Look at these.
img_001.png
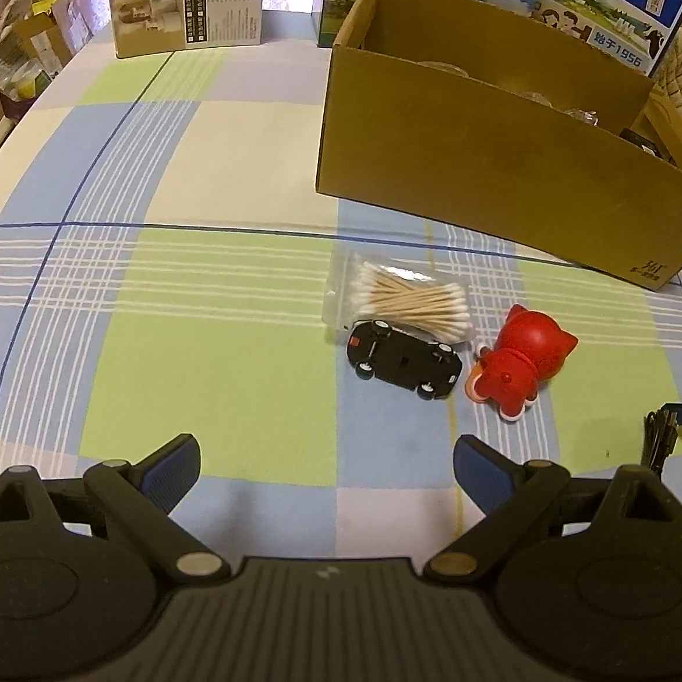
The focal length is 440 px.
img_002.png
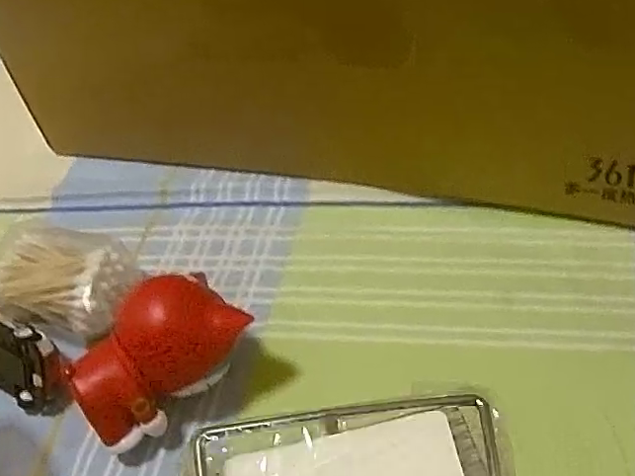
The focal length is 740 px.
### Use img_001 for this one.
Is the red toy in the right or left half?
right

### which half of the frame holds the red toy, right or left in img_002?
left

